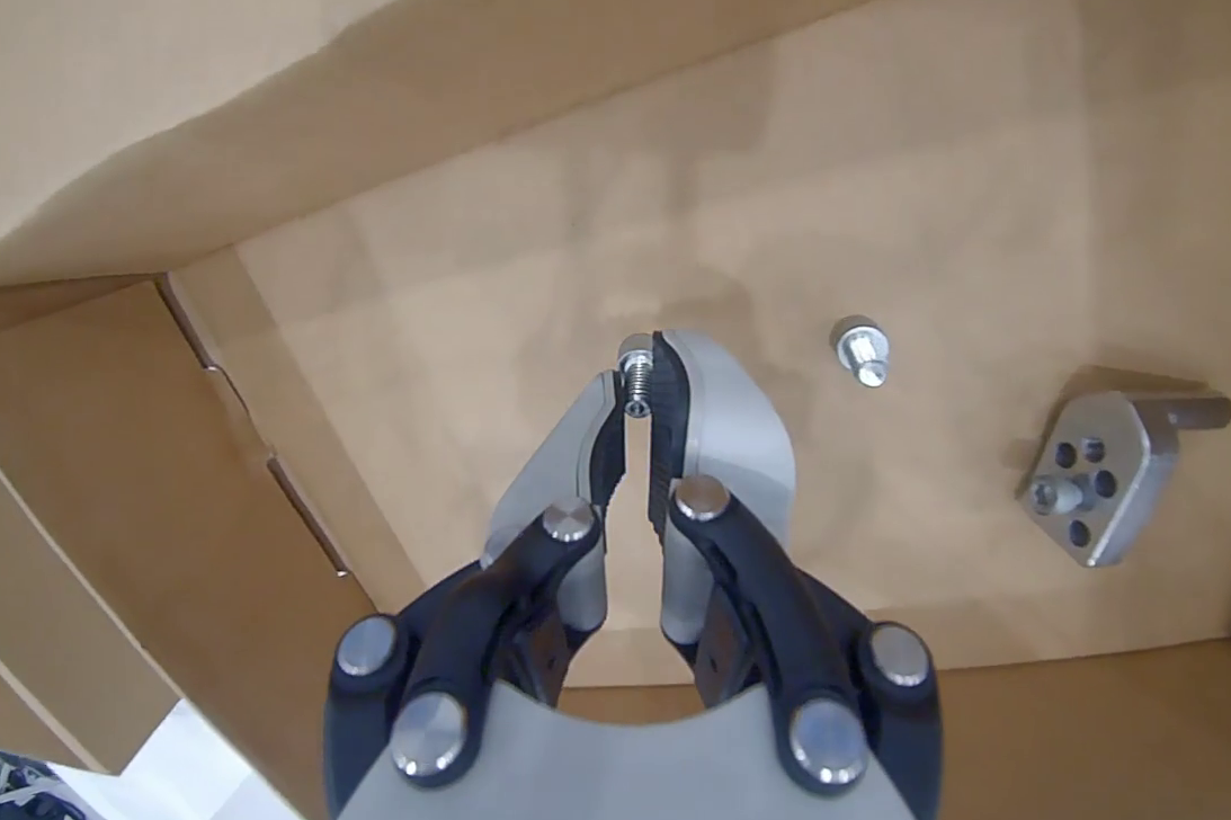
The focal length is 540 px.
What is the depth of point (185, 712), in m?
0.305
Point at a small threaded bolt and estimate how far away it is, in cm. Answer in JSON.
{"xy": [636, 383], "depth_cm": 12.3}
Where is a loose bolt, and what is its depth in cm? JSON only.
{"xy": [864, 351], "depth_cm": 13.5}
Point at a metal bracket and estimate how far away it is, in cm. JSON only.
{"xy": [1104, 465], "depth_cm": 12.5}
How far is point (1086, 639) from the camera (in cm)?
16.2
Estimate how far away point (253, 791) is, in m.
0.254
